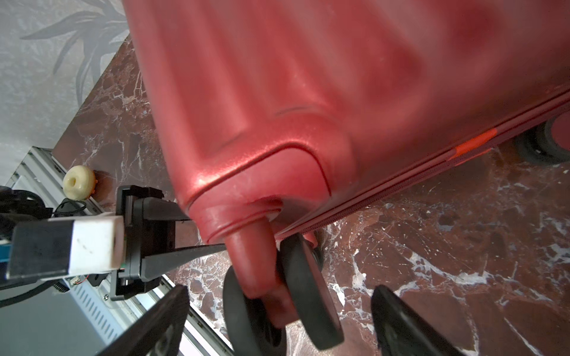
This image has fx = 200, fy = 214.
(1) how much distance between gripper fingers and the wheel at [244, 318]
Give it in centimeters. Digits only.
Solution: 1.8
